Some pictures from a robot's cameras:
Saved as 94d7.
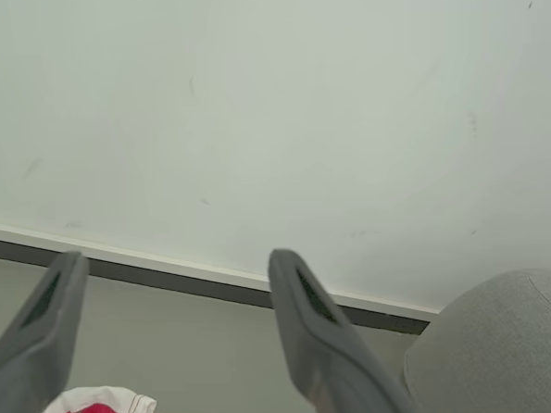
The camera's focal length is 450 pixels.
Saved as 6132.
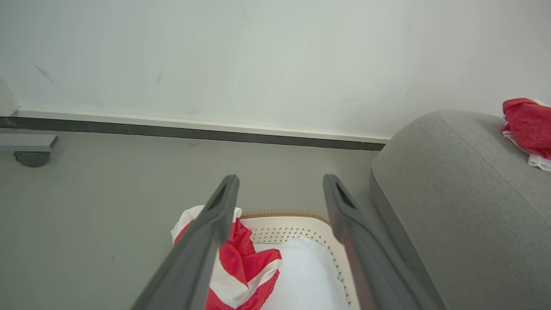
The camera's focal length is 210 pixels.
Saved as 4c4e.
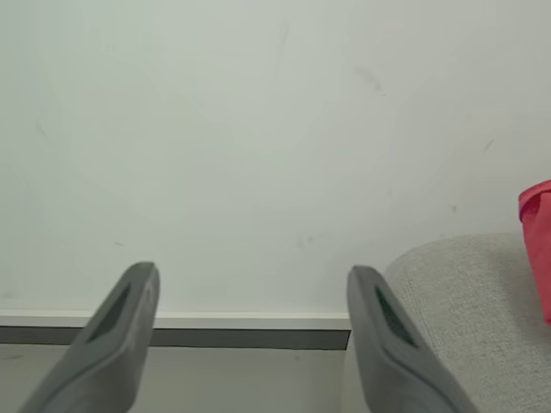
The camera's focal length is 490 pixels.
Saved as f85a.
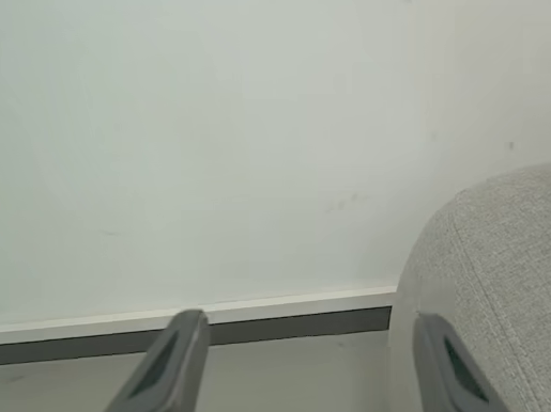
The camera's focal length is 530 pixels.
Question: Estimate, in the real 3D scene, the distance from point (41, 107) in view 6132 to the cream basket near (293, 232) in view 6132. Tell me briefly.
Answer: Roughly 74.8 cm.

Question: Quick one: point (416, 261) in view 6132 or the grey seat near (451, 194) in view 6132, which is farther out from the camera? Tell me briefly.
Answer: Point (416, 261) in view 6132 is farther.

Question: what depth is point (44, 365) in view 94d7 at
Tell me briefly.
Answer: Its depth is about 7.4 cm.

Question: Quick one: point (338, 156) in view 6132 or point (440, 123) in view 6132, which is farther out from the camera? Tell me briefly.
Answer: It would be point (338, 156) in view 6132.

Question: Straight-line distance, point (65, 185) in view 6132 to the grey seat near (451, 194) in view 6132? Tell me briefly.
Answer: Straight line: 87.0 cm.

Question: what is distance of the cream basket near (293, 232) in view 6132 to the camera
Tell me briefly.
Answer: Close to 45.2 cm.

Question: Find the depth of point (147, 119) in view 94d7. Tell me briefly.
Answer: Roughly 65.3 cm from the viewpoint.

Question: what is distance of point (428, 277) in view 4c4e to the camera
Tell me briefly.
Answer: It's roughly 39.3 cm from the lens.

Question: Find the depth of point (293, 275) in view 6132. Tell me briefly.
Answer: 42.4 cm.

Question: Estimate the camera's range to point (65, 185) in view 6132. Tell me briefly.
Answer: 49.5 cm, roughly.

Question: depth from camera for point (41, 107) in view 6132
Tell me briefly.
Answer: Close to 54.5 cm.

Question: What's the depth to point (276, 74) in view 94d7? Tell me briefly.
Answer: Roughly 66.6 cm from the viewpoint.

